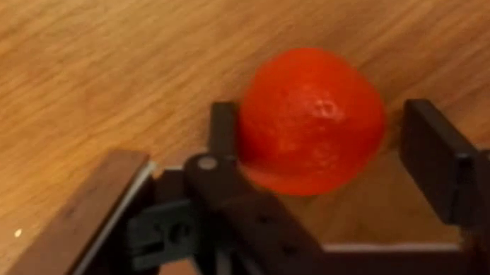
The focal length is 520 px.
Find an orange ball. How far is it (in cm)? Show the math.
Position in the image: (310, 122)
Edge pixels: (311, 48), (311, 195)
Apparent size = 195 - 48 = 147 px
Real size ≈ 4.6 cm
Distance = focal length × real size / apparent size = 520 × 4.6 / 147 = 16.3 cm
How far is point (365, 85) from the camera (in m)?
0.161
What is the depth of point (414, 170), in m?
0.162
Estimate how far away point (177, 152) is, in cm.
18.5
